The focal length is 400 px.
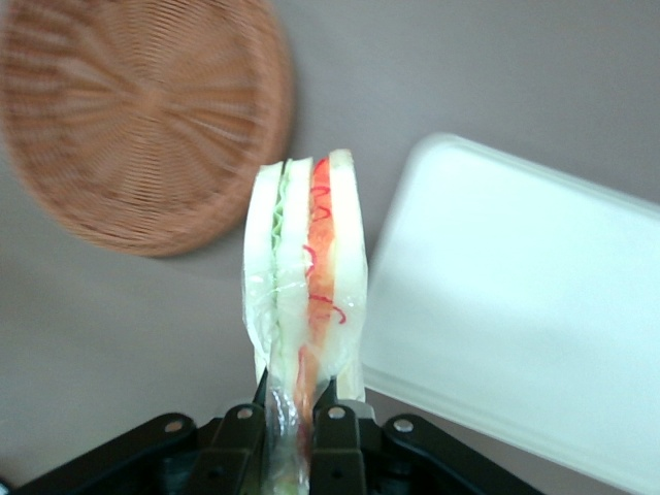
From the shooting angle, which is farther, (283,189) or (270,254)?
(283,189)

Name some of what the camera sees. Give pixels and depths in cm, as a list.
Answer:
- reddish-brown woven basket (135, 113): 40.6 cm
- wrapped sandwich (308, 259): 14.0 cm
- cream tray (515, 309): 39.4 cm

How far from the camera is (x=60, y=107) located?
0.413 metres

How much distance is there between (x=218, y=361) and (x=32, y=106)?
1.060 ft

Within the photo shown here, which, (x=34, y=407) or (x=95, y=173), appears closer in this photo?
(x=95, y=173)

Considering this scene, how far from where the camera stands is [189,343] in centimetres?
44.7

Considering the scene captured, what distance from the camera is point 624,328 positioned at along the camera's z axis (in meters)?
0.383

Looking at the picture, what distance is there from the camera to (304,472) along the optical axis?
0.116 meters

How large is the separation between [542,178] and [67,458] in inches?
24.75

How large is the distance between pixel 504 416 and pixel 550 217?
0.681 feet

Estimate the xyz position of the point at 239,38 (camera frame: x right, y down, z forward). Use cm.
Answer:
(-8.7, -20.1, 37.4)

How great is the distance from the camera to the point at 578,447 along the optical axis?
0.406m

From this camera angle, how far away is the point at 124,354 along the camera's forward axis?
46.0 centimetres

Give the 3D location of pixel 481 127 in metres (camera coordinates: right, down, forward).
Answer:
(0.139, -0.118, 0.373)

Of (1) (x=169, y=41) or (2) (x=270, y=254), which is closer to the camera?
(2) (x=270, y=254)

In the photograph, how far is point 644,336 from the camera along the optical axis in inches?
15.04

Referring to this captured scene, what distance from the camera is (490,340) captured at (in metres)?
0.402

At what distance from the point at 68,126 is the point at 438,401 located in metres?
0.483
